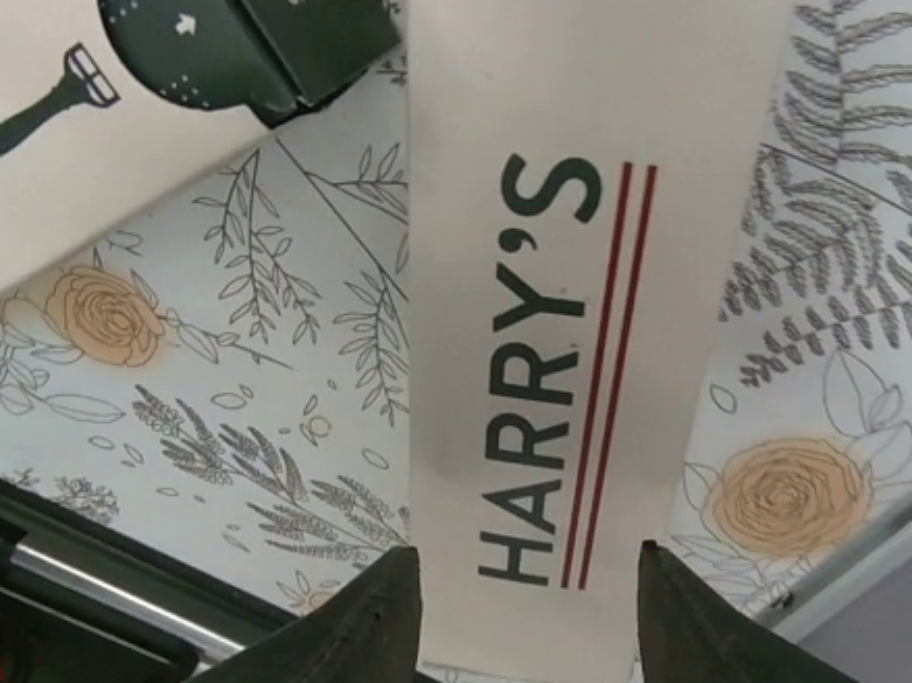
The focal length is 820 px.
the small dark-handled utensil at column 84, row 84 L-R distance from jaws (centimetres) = 5.9 to the left
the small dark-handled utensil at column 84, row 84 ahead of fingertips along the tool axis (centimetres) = 2.5
